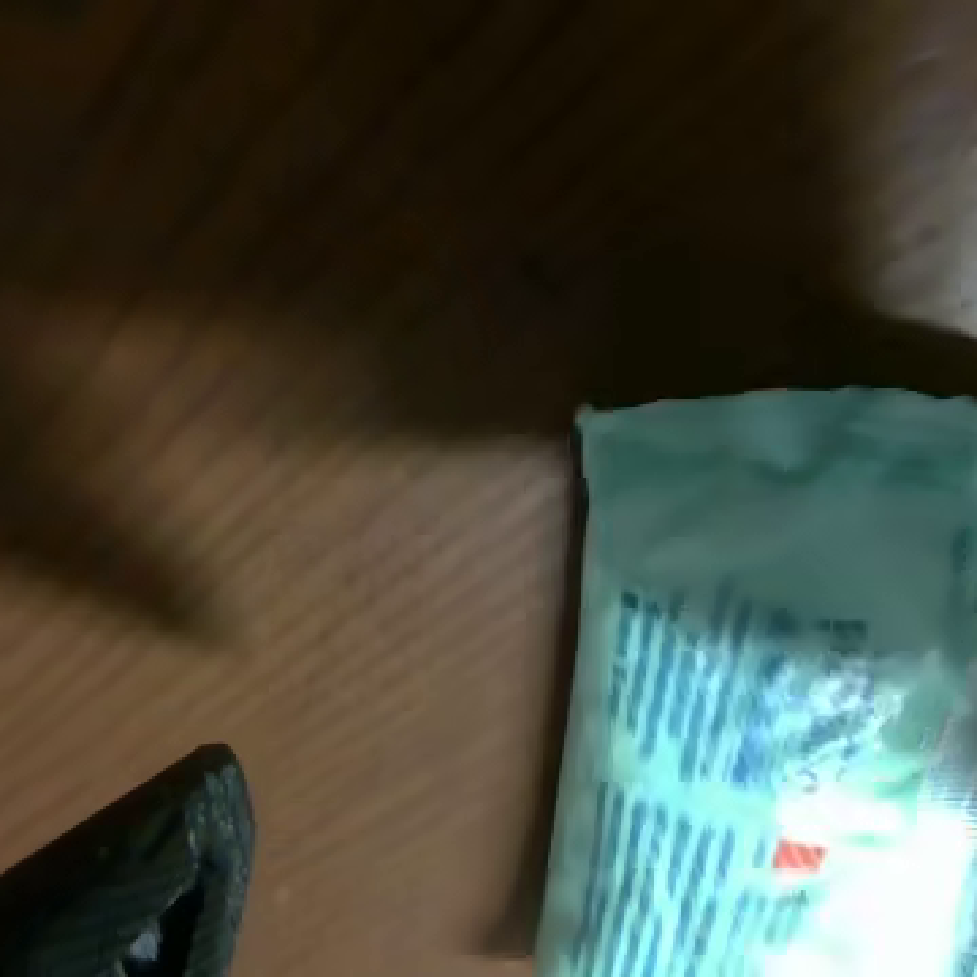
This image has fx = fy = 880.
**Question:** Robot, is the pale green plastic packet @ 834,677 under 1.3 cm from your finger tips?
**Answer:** nope

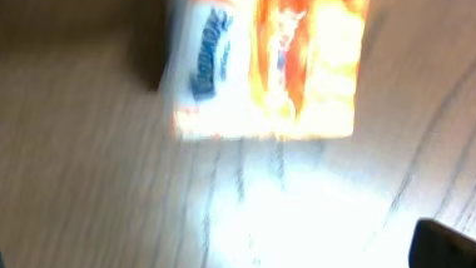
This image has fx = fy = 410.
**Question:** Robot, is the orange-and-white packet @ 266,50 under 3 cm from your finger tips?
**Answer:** nope

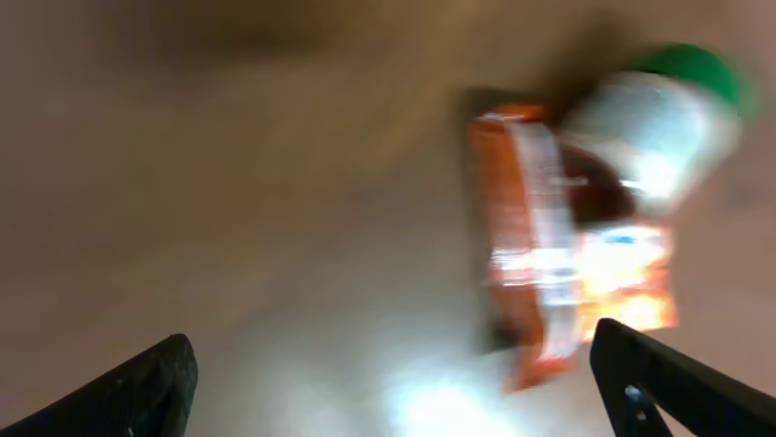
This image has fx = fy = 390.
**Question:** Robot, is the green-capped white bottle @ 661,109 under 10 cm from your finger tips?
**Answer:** nope

